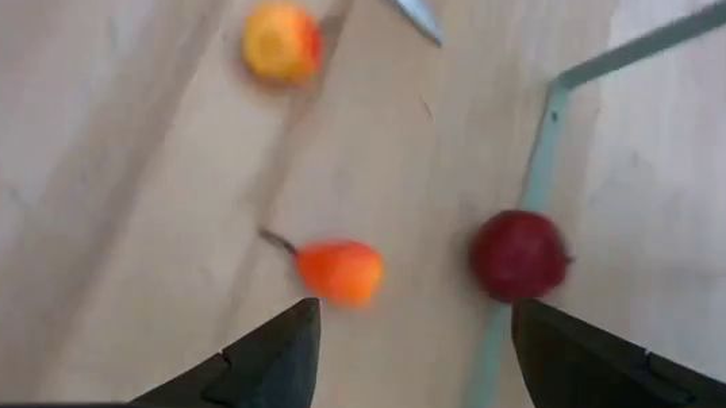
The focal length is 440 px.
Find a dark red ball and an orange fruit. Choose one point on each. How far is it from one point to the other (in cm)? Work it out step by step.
Dark red ball: pixel (519, 257), depth ≈ 20.1 cm
Orange fruit: pixel (281, 43), depth ≈ 16.5 cm
Offset in the image plane ≈ 13.2 cm
Depth offset = 20.1 - 16.5 = 3.6 cm
Straight-line distance = √(offset in the image plane² + depth offset²) = √(13.2² + 3.6²) = 13.7 cm
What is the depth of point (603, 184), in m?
0.308
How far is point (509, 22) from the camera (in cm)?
26.9
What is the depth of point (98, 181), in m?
0.148
